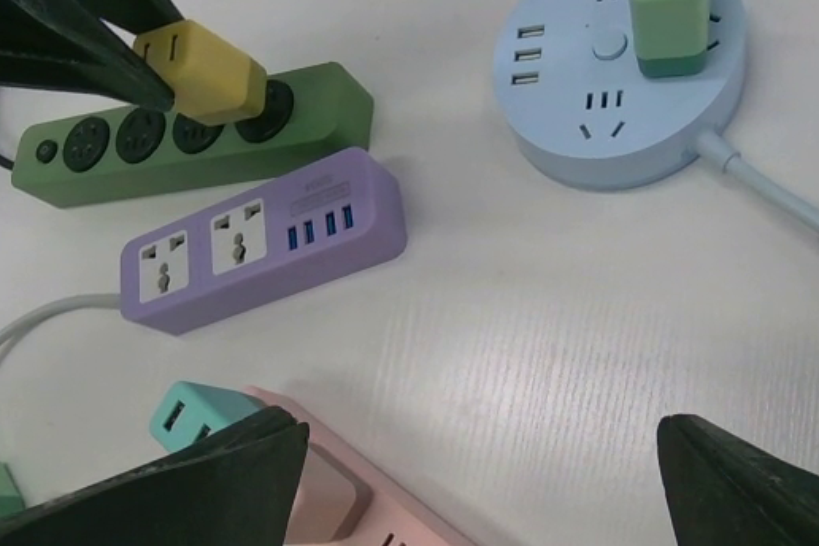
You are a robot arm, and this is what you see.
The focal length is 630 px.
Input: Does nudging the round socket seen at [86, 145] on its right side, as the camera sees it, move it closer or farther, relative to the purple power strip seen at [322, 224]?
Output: farther
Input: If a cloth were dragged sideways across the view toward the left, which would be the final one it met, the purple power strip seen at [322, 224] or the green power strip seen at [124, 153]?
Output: the green power strip
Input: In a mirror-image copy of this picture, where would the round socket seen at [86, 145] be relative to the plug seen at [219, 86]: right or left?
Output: right
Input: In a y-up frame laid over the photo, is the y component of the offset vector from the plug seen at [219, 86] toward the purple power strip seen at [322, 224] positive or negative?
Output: negative
